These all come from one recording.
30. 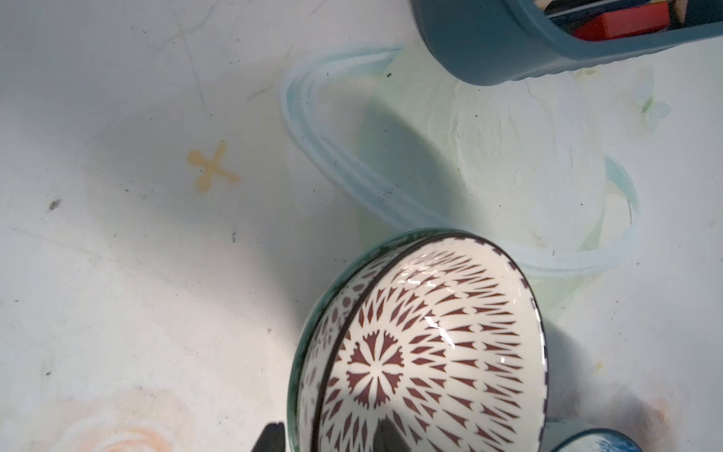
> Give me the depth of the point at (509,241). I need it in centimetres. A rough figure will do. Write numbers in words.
Twenty-two centimetres.
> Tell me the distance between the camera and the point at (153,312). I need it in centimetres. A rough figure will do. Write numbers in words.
Fourteen centimetres.
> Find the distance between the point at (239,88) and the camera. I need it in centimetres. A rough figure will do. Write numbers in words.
Fifteen centimetres.
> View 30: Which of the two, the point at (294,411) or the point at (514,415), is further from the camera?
The point at (514,415).
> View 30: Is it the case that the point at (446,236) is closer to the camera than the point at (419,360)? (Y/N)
Y.
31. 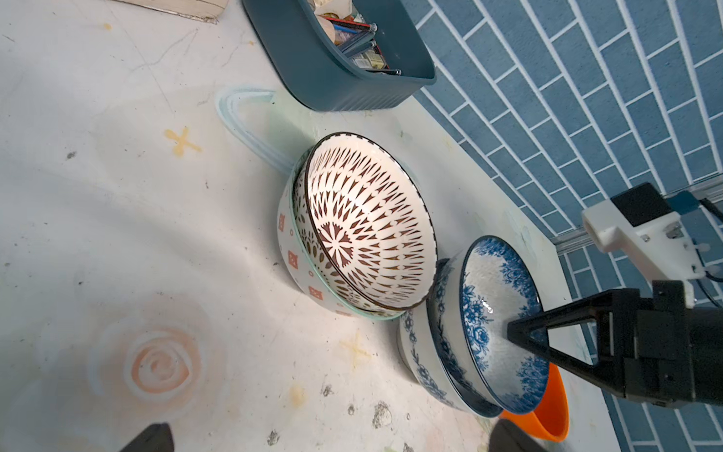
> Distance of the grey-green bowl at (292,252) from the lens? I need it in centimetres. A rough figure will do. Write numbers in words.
Nineteen centimetres.
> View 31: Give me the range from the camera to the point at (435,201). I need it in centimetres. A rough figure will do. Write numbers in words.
Forty-seven centimetres.
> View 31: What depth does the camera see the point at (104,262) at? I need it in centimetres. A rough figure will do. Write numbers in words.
Fifteen centimetres.
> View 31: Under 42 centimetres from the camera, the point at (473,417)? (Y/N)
Y.
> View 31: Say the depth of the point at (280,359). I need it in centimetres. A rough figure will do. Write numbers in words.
Twenty centimetres.
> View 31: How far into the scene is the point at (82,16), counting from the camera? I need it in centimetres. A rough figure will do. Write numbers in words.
Nineteen centimetres.
